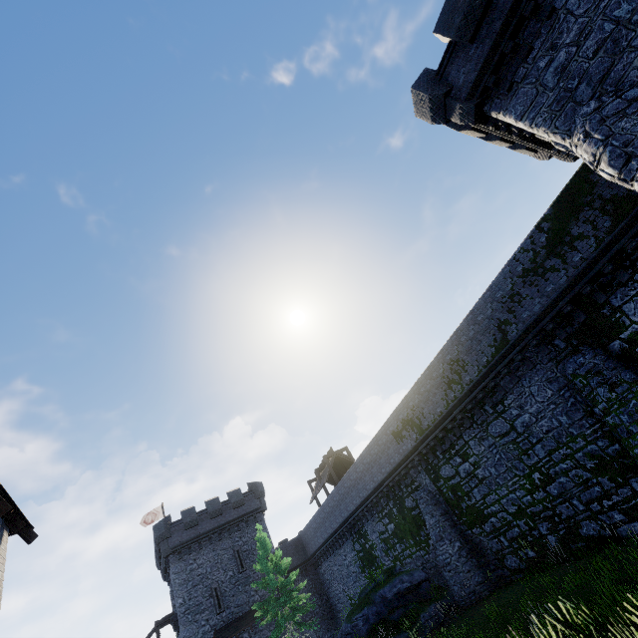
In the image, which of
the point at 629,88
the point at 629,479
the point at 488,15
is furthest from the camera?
the point at 629,479

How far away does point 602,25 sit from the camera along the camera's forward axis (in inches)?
366

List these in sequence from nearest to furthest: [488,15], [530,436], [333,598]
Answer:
[488,15] → [530,436] → [333,598]

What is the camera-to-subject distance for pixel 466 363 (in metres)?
17.1

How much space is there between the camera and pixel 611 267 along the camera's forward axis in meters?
11.8

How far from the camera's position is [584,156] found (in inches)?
391

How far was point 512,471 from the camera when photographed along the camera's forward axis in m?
16.1

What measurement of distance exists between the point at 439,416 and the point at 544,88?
51.9 ft

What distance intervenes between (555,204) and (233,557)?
3995 centimetres

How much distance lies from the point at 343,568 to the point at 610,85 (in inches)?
1519

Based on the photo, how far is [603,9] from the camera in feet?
30.3

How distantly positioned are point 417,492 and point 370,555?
34.1 feet

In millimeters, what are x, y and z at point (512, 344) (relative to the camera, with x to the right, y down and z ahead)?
(9070, 1189, 14922)

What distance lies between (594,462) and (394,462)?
11995 mm

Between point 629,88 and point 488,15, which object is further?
point 488,15

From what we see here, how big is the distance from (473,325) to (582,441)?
6.51m

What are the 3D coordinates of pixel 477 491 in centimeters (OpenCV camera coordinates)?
(888, 972, 1792)

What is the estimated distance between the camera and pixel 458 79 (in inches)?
496

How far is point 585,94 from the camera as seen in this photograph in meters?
9.79

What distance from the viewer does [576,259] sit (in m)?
12.5

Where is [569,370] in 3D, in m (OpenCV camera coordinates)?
(10.20, 2.09, 12.98)

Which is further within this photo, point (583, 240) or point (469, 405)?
point (469, 405)
